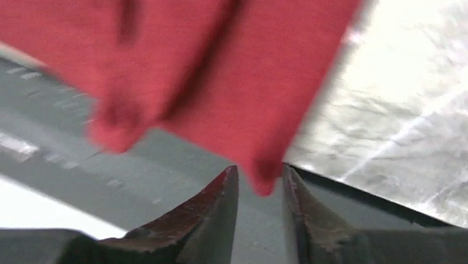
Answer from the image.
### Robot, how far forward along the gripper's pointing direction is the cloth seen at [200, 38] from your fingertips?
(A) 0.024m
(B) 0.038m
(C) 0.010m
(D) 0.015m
B

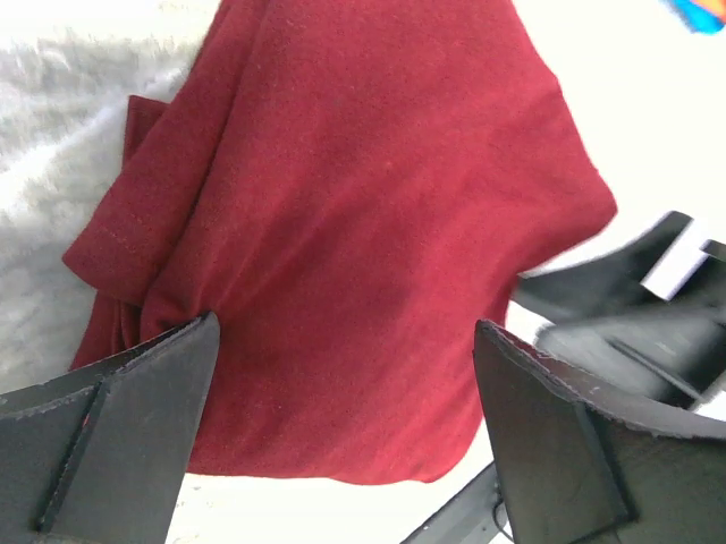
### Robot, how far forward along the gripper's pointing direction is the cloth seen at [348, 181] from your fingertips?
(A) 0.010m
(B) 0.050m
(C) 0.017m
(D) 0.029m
B

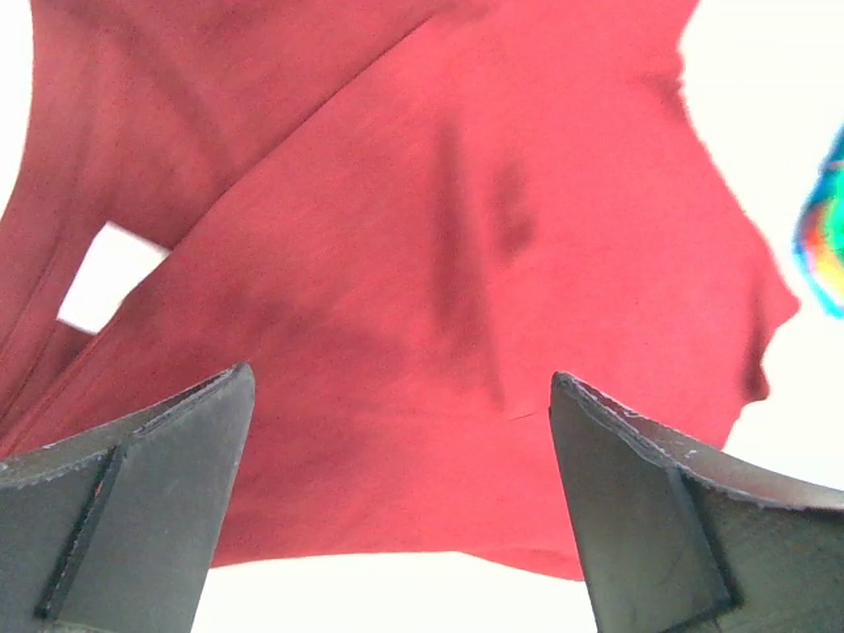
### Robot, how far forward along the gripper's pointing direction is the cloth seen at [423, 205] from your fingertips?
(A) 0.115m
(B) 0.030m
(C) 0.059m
A

